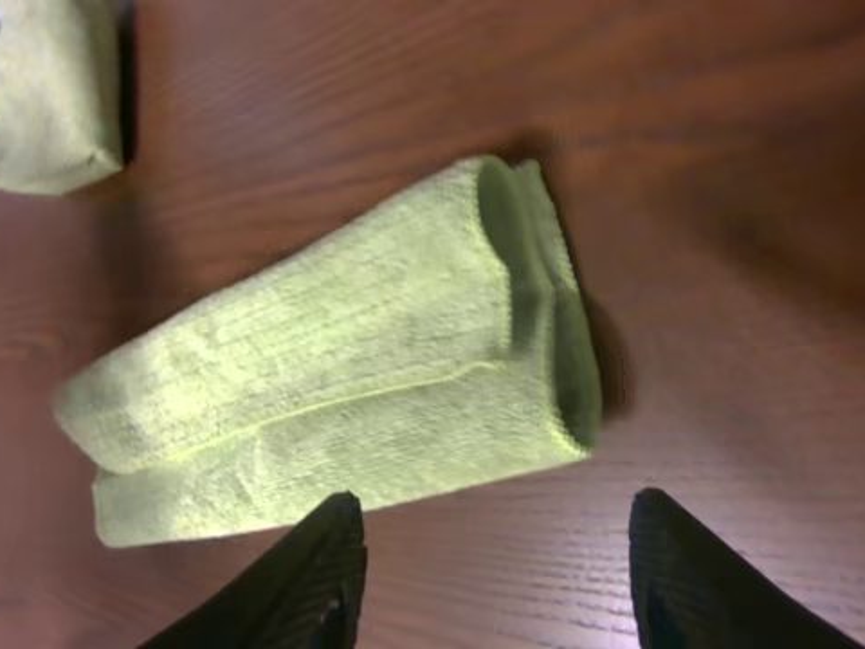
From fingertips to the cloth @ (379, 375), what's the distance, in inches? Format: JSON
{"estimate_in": 4.8}

